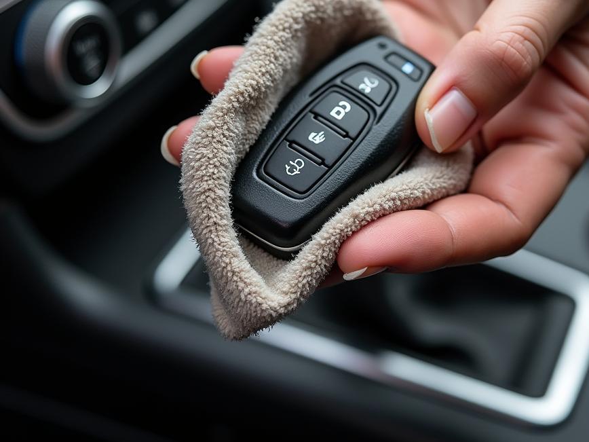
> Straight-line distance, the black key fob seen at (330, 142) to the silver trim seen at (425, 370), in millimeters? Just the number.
115
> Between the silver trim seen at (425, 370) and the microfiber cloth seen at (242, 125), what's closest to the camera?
microfiber cloth
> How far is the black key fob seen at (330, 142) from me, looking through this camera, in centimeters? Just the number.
37.0
